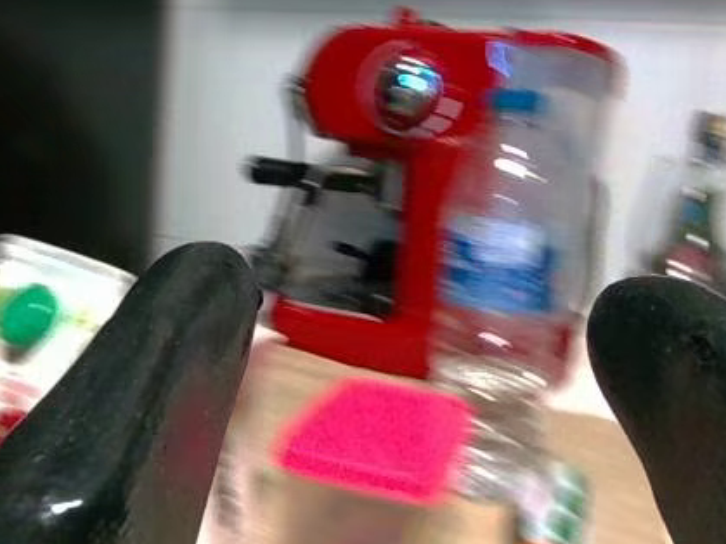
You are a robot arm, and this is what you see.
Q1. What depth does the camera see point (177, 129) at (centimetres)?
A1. 87.0

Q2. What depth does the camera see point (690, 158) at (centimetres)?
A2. 61.1

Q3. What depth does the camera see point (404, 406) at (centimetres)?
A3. 30.4

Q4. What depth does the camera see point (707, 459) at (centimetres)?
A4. 7.2

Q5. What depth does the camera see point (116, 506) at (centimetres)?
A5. 5.7

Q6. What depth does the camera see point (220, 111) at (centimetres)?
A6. 85.3

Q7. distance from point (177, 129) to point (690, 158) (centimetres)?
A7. 58.6

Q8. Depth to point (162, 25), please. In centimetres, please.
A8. 82.0

